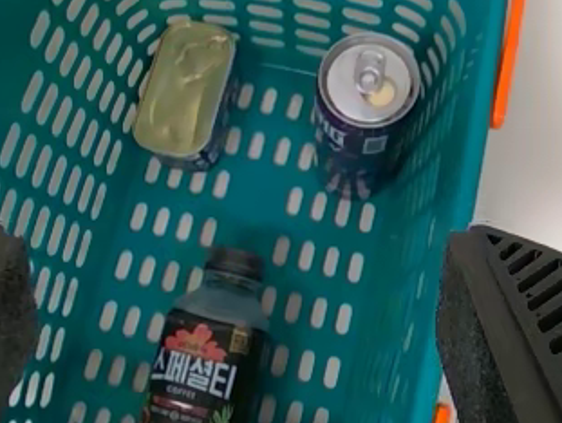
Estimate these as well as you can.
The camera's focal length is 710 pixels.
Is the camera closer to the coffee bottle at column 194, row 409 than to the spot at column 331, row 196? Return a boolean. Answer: True
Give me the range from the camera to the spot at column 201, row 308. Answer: 43.5 cm.
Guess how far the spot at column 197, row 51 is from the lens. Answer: 49.3 cm.
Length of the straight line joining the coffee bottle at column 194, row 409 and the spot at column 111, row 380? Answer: 10.3 cm.
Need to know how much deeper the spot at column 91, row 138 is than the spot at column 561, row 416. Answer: 38.5 cm.
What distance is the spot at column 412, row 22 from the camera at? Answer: 43.6 cm.
